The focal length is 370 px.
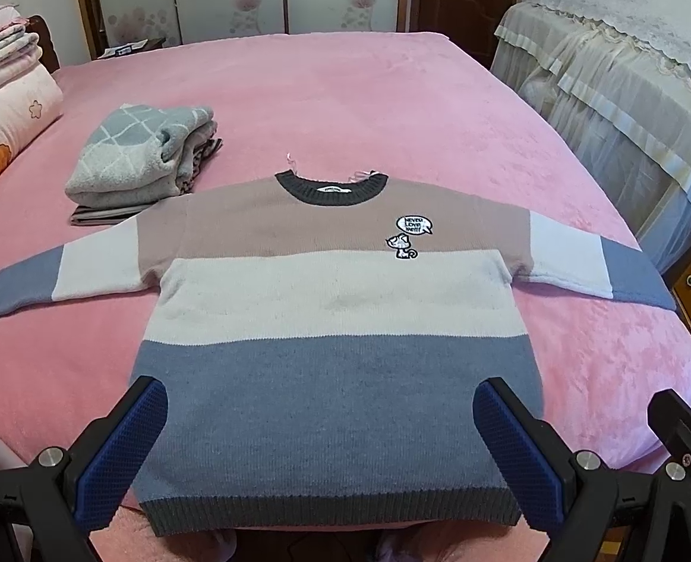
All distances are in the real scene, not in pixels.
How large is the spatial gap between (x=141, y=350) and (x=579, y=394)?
0.511 meters

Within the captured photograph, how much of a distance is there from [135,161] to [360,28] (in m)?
2.059

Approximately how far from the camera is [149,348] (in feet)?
1.185

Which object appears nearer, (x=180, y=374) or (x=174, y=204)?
(x=180, y=374)

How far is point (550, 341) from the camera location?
401 mm

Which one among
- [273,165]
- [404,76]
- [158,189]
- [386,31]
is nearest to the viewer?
[158,189]

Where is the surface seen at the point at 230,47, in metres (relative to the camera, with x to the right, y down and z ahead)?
(-0.464, -0.986, 1.256)

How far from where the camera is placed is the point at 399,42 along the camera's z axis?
1.268 m

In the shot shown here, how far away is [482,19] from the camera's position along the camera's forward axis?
7.637 feet

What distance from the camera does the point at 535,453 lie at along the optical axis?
0.247 feet

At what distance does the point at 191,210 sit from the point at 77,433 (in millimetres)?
354

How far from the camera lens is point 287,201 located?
1.757ft

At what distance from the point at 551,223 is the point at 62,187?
0.949 metres

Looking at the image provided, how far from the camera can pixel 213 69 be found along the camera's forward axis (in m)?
1.051

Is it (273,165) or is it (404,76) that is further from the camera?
(404,76)

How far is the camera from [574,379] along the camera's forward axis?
0.369 m

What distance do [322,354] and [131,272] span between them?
0.284 metres

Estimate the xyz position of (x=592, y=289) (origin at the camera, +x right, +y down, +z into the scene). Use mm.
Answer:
(360, 13, 444)

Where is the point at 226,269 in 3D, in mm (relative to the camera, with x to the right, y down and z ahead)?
(-150, -15, 446)

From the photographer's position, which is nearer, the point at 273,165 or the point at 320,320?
the point at 320,320

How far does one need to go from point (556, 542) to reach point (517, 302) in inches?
17.01

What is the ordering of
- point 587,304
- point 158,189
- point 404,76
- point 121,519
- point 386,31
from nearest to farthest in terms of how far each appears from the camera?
point 121,519
point 587,304
point 158,189
point 404,76
point 386,31

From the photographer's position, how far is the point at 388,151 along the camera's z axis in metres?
0.651
